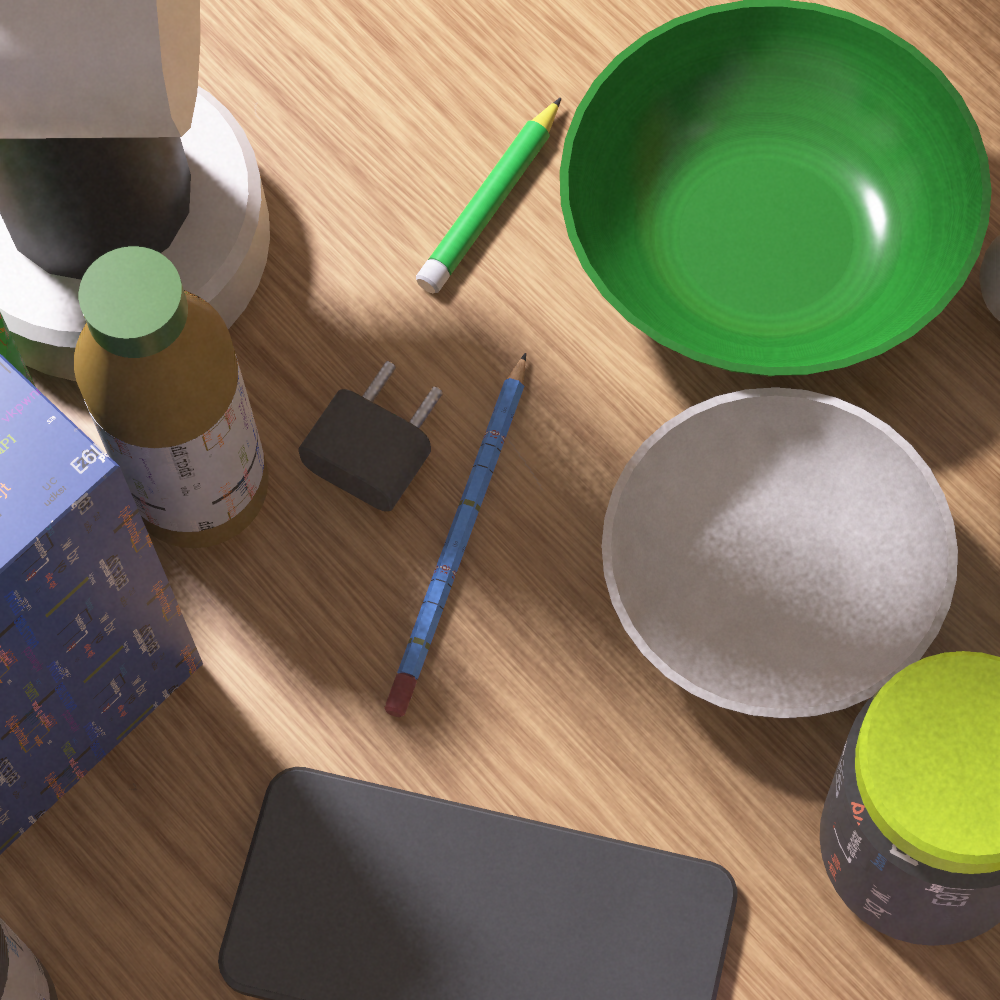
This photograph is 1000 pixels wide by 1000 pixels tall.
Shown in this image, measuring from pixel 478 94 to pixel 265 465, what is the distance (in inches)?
6.58

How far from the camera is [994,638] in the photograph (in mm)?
819

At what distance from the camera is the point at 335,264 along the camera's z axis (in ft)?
2.884

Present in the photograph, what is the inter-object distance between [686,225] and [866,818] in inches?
9.98

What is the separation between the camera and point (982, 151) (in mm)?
841

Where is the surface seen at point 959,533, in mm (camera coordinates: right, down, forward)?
(155, 11, 833)

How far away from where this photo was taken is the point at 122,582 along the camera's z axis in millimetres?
724

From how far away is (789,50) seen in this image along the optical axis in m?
0.876

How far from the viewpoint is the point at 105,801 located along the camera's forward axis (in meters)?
0.805

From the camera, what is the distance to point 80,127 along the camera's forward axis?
73.2 centimetres

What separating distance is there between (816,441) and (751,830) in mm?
132

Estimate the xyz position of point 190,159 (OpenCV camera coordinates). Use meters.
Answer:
(-0.107, -0.118, 0.857)

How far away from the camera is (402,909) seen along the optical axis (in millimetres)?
781

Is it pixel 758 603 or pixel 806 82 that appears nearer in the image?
pixel 758 603

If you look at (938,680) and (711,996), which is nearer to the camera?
(938,680)

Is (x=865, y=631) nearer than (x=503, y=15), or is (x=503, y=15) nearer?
(x=865, y=631)

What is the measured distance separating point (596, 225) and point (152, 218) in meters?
0.152
